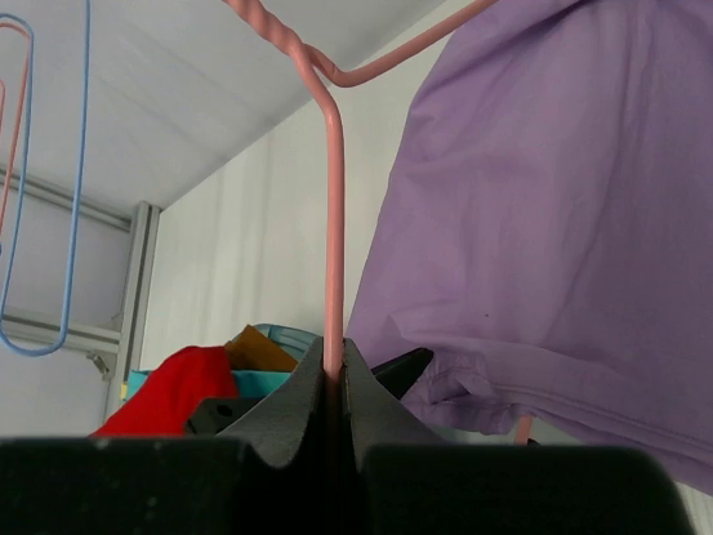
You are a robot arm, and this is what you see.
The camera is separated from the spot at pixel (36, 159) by 34.0 in.
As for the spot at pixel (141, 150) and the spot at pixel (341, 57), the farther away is the spot at pixel (141, 150).
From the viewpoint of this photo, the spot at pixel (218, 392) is 15.5 in away.
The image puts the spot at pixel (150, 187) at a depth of 37.1 in.
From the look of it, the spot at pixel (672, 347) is 8.2 in from the camera.
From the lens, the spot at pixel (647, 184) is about 9.1 in away.
